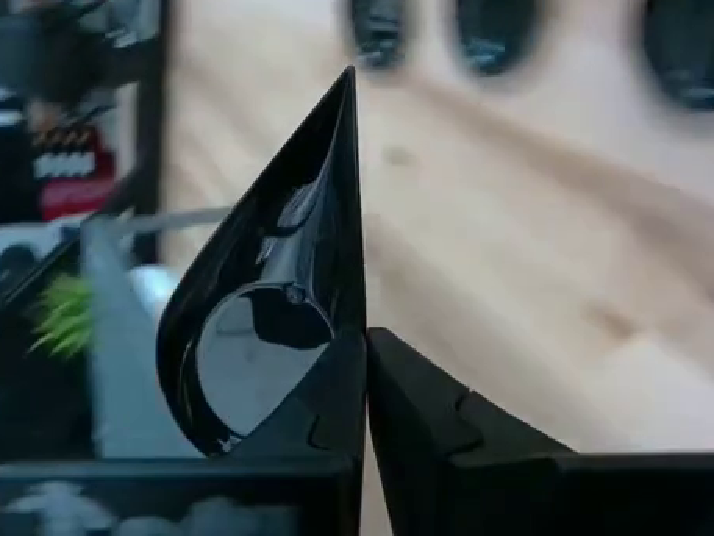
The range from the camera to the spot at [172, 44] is 534 millimetres.
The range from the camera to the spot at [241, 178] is 459 millimetres.
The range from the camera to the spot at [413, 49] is 274 millimetres.
